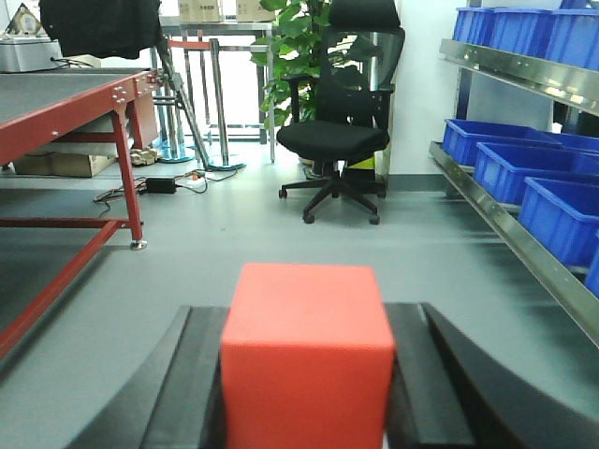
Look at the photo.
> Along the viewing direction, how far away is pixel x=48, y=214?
2689 mm
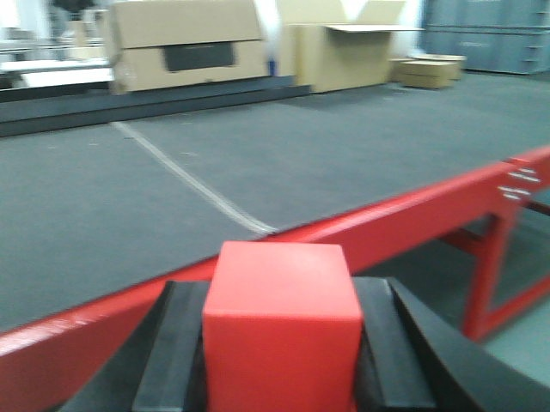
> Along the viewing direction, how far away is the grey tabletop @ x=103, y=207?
769 mm
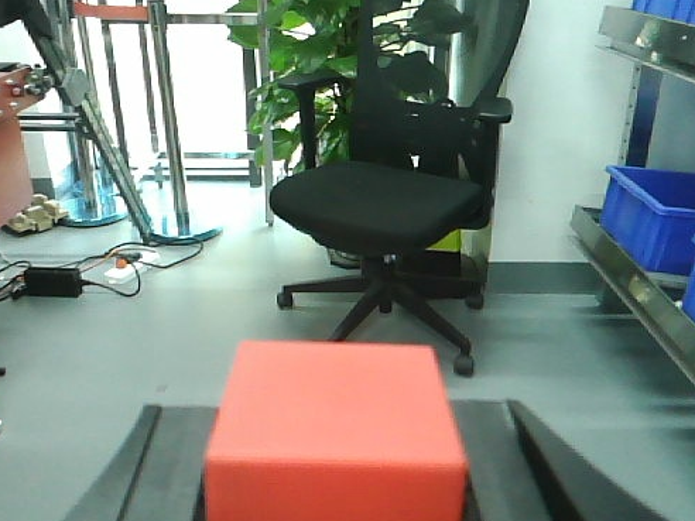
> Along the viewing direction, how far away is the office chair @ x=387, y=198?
1823 mm
